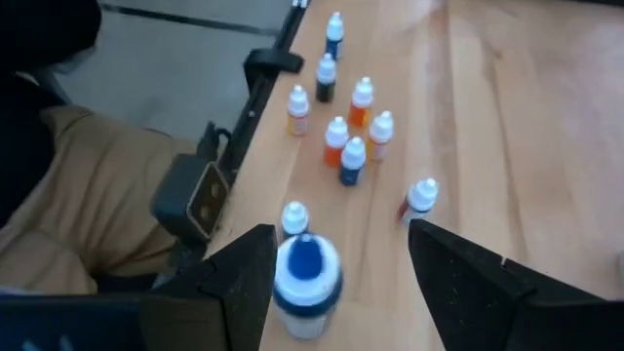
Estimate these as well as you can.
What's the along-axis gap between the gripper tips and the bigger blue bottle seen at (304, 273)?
The fingertips would draw level with the bigger blue bottle seen at (304, 273) after a forward move of 1.1 centimetres.
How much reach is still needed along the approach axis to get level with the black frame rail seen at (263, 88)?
Only counting the approach direction, the black frame rail seen at (263, 88) is forward of the fingertip plane by 24.3 centimetres.
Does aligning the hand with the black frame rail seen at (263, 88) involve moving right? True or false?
false
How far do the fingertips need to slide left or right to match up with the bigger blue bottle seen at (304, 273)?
The left/right displacement of the bigger blue bottle seen at (304, 273) relative to the tool tip is 1.4 centimetres left.
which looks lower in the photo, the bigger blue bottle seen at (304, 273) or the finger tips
The bigger blue bottle seen at (304, 273) is lower in the photo.
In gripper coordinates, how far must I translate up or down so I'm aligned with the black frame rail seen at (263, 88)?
In the tool frame, the vertical correction needed to align with the black frame rail seen at (263, 88) is 2.6 centimetres up.
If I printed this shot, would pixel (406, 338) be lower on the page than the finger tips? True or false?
True.
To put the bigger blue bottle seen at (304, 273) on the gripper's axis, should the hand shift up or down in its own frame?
For pointing at the bigger blue bottle seen at (304, 273), the required vertical shift in the gripper's frame is down.
